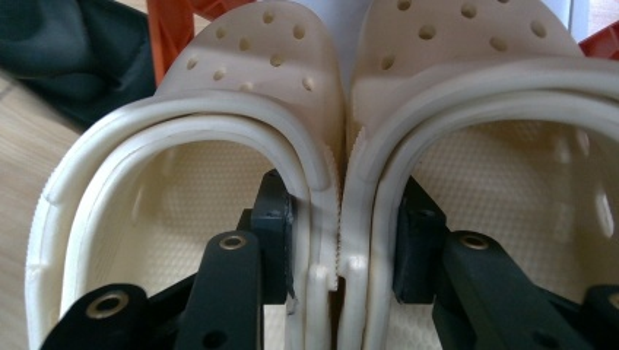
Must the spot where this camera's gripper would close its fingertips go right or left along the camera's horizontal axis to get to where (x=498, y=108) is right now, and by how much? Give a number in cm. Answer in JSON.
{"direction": "right", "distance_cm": 3.2}

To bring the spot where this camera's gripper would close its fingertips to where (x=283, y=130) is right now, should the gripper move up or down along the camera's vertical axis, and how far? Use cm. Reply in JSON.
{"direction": "up", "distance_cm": 1.8}

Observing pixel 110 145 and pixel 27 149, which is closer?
pixel 110 145

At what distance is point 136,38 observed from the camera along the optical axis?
25.4cm

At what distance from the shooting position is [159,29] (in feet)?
0.595

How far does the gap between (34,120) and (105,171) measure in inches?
9.85

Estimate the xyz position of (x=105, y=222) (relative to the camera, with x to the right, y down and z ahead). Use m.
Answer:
(-0.062, 0.015, 0.096)

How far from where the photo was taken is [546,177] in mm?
136

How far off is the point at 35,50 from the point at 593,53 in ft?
1.174

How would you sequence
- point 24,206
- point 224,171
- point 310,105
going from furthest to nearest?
1. point 24,206
2. point 224,171
3. point 310,105

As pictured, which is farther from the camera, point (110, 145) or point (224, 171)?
point (224, 171)

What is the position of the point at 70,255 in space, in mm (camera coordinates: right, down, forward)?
(-70, 24, 92)

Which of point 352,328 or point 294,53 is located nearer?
point 352,328

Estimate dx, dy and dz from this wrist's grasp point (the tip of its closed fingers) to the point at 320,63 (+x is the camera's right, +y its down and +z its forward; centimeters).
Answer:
(-0.4, -5.2, 1.8)

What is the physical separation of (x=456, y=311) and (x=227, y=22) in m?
0.145

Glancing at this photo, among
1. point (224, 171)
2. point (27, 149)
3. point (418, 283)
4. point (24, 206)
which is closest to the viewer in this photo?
point (418, 283)

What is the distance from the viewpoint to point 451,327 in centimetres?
6.5

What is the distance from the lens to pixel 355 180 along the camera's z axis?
0.077 m

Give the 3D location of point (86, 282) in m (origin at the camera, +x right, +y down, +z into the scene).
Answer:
(-0.067, 0.033, 0.095)

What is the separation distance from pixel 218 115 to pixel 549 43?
0.336 feet

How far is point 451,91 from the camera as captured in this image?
0.217 ft

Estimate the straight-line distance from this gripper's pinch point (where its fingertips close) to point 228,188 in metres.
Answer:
0.072

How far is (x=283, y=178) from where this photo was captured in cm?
8.4

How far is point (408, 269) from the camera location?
7.5 cm

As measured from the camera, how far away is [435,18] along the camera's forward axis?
0.115 m

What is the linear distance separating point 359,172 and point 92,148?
69 mm

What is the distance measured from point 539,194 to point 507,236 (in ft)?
0.097
